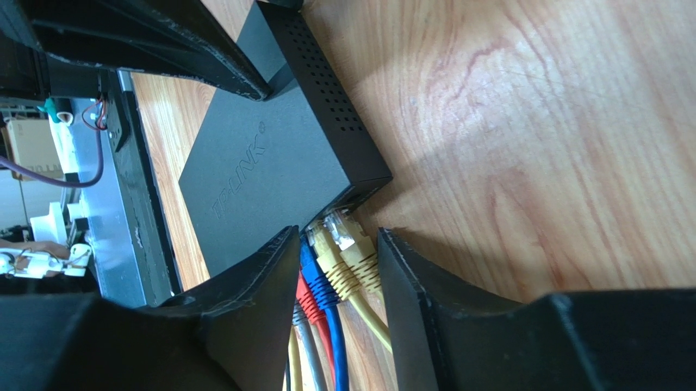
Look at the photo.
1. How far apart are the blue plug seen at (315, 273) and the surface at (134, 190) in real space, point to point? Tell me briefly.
Straight line: 399 mm.
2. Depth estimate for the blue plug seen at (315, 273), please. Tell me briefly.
Looks like 160 mm.
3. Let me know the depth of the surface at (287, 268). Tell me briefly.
About 114 mm from the camera.
